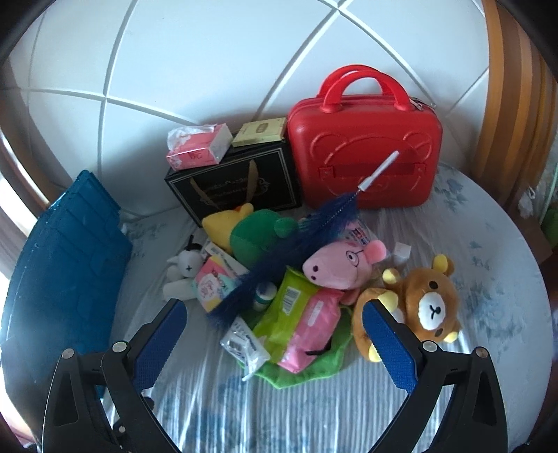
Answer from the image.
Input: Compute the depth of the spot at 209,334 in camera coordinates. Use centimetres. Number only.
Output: 37.2
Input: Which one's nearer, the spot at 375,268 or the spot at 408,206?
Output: spot at 375,268
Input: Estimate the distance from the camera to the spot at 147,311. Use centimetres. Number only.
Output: 43.2
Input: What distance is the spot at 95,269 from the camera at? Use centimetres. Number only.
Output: 38.5
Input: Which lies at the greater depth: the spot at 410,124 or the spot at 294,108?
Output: spot at 294,108
